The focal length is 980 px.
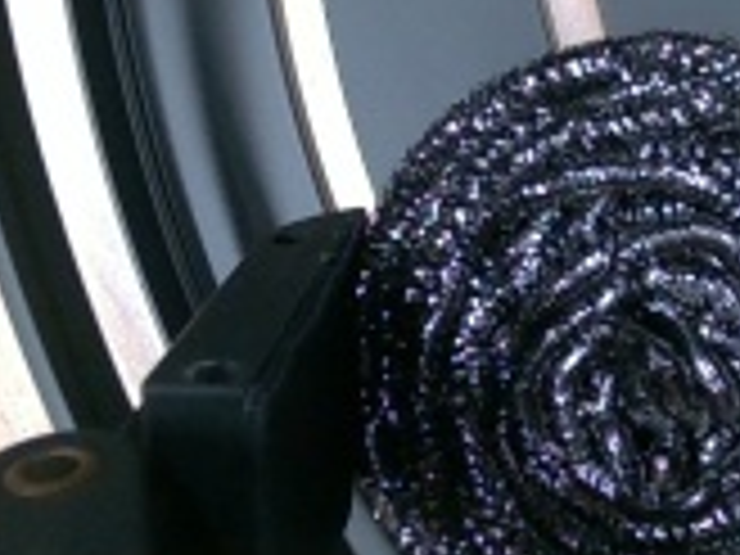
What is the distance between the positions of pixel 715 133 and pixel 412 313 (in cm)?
2.9

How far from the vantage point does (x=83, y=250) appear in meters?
0.168

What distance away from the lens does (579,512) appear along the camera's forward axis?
76 millimetres

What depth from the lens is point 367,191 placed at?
15.1 centimetres

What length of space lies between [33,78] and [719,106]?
0.123m

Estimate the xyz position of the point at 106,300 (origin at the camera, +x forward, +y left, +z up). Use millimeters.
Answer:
(168, 41, -3)

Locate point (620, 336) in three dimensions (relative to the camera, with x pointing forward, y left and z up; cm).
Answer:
(7.5, -2.0, -0.5)

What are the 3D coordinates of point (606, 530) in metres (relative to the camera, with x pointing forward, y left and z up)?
(0.076, -0.019, -0.020)

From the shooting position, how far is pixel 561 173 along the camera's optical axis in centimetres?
8.0

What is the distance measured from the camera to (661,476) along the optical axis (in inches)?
2.86

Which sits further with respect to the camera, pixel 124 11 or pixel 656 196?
pixel 124 11

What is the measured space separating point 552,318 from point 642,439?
12 mm

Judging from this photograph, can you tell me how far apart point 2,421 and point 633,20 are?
0.401 feet

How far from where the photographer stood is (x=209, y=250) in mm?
158

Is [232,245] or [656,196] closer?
[656,196]

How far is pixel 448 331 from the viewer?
80 millimetres

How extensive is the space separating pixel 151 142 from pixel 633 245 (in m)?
0.101

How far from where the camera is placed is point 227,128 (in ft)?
0.510

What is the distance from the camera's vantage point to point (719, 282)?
0.074 metres

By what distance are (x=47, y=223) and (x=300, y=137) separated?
0.146ft
